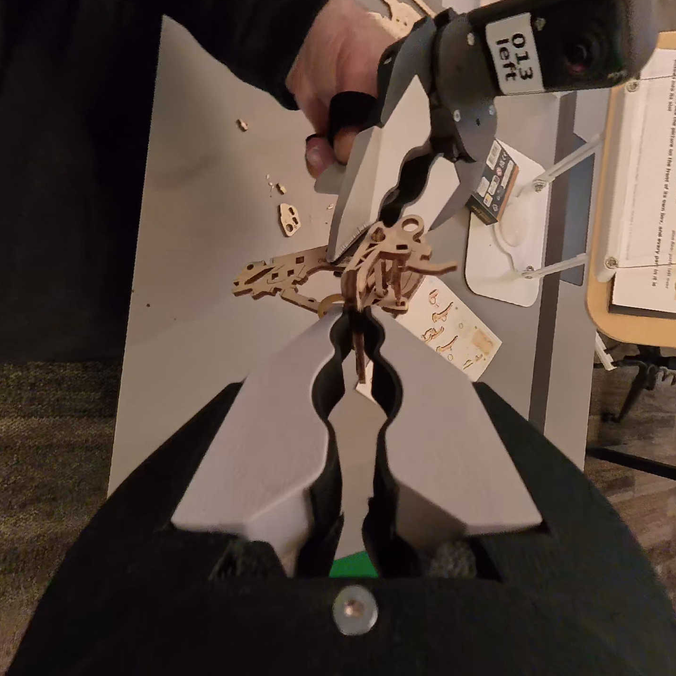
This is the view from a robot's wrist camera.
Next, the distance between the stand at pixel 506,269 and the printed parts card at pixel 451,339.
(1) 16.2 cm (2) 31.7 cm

1

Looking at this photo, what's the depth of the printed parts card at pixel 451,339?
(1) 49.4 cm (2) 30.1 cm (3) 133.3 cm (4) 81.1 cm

1

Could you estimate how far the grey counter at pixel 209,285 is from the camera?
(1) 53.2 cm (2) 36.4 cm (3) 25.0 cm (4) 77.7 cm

2

